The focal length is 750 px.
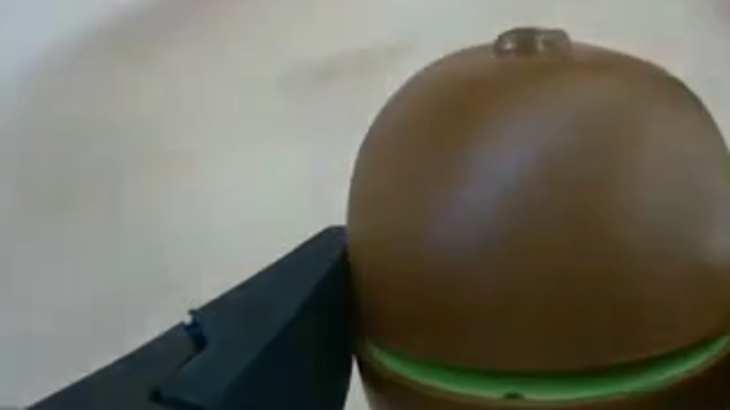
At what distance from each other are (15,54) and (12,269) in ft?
0.19

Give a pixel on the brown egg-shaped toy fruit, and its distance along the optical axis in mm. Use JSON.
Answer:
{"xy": [548, 281], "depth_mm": 78}

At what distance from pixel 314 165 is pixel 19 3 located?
0.10m

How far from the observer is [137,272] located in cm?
22.8

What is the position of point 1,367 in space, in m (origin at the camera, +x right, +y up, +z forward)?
(-0.090, -0.040, 0.207)

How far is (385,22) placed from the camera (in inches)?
11.34

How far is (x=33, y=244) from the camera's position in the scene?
0.21 metres

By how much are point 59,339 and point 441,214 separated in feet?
0.53

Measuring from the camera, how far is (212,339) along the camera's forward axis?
0.07 metres

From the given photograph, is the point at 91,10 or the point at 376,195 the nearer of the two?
the point at 376,195

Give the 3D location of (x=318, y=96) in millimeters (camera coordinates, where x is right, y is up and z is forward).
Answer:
(-15, 39, 267)

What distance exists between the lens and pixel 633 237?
0.257ft

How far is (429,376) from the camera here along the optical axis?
0.09 metres

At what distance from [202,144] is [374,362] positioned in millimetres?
163

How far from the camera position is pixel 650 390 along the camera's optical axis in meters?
0.08

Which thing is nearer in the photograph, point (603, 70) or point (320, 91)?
point (603, 70)

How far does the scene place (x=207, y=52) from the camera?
0.813 feet

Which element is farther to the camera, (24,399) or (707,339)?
(24,399)
